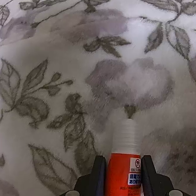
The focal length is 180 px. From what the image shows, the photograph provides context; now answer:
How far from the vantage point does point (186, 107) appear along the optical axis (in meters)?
0.128

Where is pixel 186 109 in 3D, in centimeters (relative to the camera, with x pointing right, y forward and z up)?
(6.7, 12.7, -0.8)

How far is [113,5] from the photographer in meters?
0.170

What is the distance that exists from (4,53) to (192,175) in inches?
7.95

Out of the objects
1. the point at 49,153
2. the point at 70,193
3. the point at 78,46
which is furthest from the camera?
the point at 78,46

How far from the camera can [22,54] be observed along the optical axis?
0.534 ft

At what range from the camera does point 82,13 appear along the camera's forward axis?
6.81 inches

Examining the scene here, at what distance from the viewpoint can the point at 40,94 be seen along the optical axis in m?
0.150

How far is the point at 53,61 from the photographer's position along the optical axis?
0.156m

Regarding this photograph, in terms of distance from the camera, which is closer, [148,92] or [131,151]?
[131,151]

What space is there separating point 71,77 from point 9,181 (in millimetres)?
104

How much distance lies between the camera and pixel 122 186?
0.096 metres

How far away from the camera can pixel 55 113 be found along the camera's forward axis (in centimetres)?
14.2

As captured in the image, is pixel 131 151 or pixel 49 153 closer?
pixel 131 151

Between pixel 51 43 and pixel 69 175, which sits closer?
pixel 69 175

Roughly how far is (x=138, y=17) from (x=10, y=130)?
15.6 centimetres

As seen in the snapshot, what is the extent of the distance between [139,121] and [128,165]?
3.8 centimetres

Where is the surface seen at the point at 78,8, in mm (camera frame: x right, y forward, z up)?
(-23, 176, 96)

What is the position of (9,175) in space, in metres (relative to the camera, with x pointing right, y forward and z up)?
(-0.078, 0.132, -0.063)

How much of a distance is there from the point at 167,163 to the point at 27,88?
13.1 cm

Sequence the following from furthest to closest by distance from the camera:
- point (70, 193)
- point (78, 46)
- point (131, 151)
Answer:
point (78, 46)
point (131, 151)
point (70, 193)

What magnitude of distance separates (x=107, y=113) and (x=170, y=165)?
6.1 centimetres

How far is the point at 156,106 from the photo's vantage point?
13.2cm
